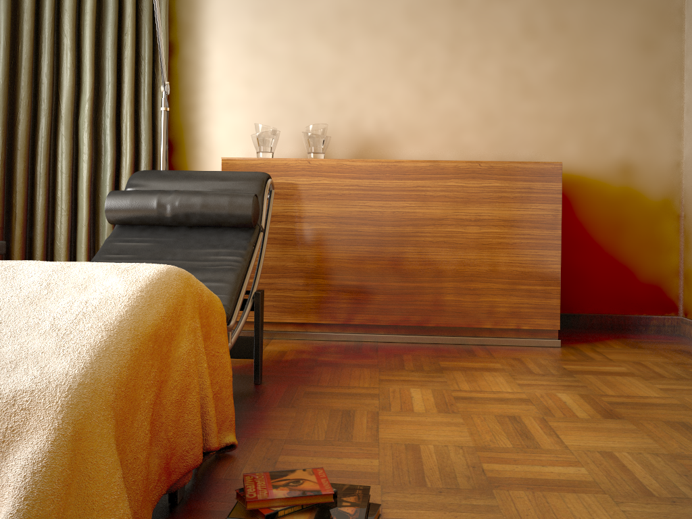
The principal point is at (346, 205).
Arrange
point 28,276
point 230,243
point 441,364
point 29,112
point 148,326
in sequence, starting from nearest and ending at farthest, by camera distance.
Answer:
point 148,326
point 28,276
point 230,243
point 441,364
point 29,112

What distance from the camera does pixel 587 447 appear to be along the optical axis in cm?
165

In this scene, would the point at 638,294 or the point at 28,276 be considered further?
the point at 638,294

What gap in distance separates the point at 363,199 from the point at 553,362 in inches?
44.7

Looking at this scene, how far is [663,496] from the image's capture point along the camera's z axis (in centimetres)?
137

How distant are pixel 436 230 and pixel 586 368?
900 millimetres

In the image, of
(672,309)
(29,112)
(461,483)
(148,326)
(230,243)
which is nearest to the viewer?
(148,326)

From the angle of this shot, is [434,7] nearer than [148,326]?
No

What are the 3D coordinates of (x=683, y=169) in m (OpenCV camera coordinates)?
(1.86, -0.20, 3.29)

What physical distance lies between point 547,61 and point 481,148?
2.00ft

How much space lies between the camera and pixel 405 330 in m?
2.94

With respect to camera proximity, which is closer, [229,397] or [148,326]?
[148,326]

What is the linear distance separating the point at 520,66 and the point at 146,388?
284 centimetres

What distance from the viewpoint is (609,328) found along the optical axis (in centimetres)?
329

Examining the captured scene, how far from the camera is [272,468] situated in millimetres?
1473

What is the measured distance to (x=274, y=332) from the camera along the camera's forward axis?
296 centimetres

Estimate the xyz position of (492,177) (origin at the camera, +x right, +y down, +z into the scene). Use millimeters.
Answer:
(712, -138, 2905)

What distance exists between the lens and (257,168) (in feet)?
9.72

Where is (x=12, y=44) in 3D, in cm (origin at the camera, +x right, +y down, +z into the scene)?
(-157, -75, 280)

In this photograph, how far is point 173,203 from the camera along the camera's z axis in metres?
2.20

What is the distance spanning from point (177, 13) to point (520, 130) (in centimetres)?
207

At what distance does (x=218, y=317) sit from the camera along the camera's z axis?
1575 mm

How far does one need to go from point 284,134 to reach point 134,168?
835mm
